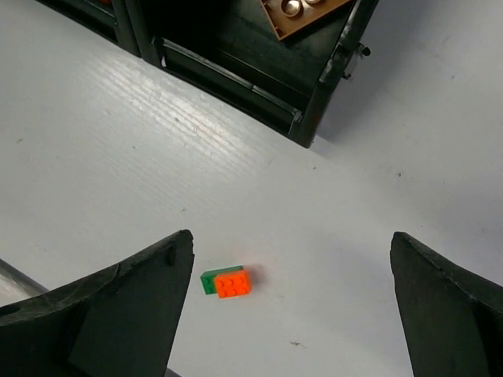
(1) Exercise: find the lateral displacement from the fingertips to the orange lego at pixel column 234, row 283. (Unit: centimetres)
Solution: 4.6 cm left
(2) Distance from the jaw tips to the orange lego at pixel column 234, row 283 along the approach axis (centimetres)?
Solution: 5.1 cm
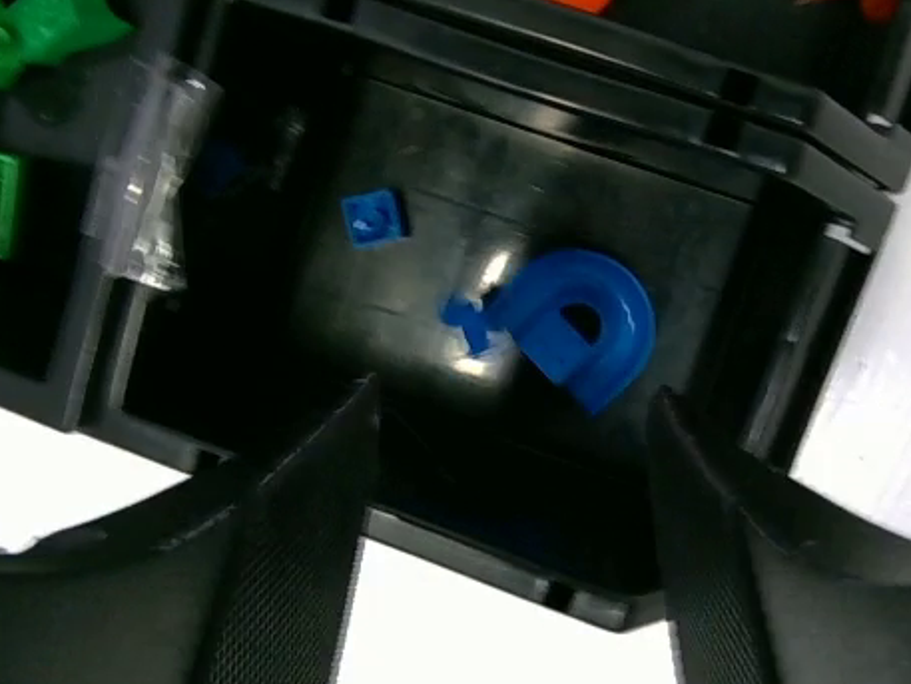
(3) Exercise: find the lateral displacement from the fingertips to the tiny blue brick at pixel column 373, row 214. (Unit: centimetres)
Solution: 4.8 cm left
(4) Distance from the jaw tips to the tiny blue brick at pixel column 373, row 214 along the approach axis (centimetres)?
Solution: 9.6 cm
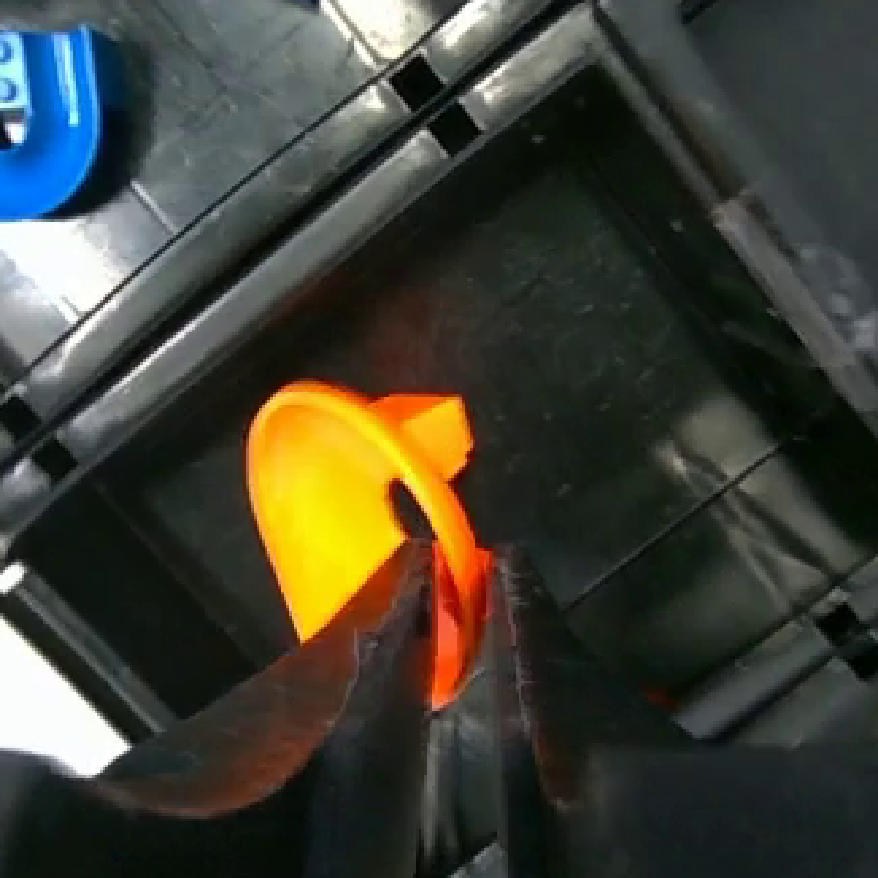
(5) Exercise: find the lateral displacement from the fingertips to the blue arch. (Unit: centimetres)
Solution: 10.0 cm left
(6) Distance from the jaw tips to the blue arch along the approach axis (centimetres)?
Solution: 11.0 cm
